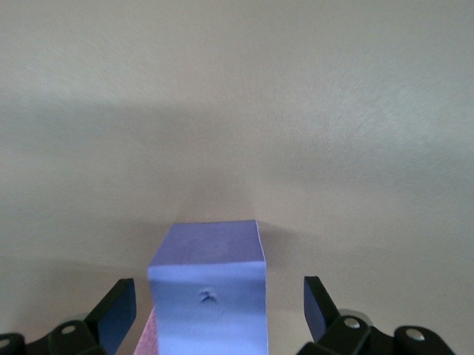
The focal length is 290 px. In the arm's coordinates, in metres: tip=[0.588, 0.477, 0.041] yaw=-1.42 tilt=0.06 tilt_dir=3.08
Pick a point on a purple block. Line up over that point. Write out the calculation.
Purple block: pixel (206, 270)
Spot straight below the gripper: (219, 282)
Gap right in the image ≈ -0.006 m
Gap up in the image ≈ 0.017 m
Image right, in the arm's axes = (cos(yaw), sin(yaw)) = (cos(-1.42), sin(-1.42)) = (0.150, -0.989)
Image up, in the arm's axes = (-sin(yaw), cos(yaw)) = (0.989, 0.150)
Move = gap right × image right + gap up × image up = -0.006 × (0.150, -0.989) + 0.017 × (0.989, 0.150) = (0.016, 0.008) m
Goal = tip + move = (0.588, 0.477) + (0.016, 0.008) = (0.604, 0.485) m
Distance to move = √(0.016² + 0.008²) = 0.018 m
Already lined up (within 0.02 m)? 0.018 < 0.02, so yes
